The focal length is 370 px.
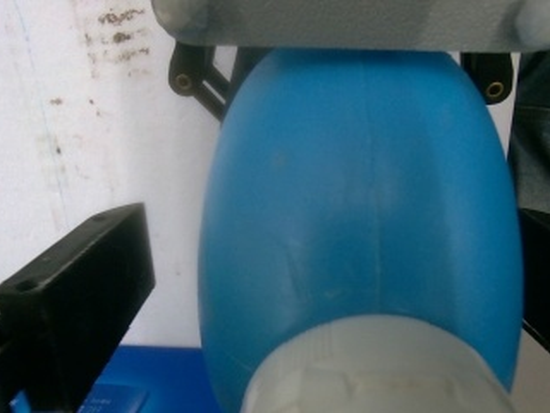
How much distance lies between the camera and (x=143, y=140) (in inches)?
9.70

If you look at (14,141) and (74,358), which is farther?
(14,141)

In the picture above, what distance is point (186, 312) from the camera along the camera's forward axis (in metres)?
0.28

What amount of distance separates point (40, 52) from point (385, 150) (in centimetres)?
25.4

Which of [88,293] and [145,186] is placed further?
[145,186]

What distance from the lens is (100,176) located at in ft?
0.84

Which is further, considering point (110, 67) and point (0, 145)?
point (0, 145)

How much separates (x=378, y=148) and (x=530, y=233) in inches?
1.93

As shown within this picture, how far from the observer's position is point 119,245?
0.09 m

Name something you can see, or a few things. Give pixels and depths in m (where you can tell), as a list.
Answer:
- bottle (360,198): 0.061 m
- white cap (377,369)

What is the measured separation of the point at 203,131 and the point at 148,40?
2.48 inches

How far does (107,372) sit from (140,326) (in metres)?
0.04

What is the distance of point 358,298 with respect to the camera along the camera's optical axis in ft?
0.20

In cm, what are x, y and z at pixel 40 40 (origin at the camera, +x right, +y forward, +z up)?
(-14.5, 23.4, 10.3)

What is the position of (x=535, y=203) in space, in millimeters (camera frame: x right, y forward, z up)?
(238, 331, 2)

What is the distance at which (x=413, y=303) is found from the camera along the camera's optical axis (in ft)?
0.17

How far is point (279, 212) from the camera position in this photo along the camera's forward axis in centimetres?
6.2

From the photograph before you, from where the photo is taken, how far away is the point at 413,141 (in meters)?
0.06
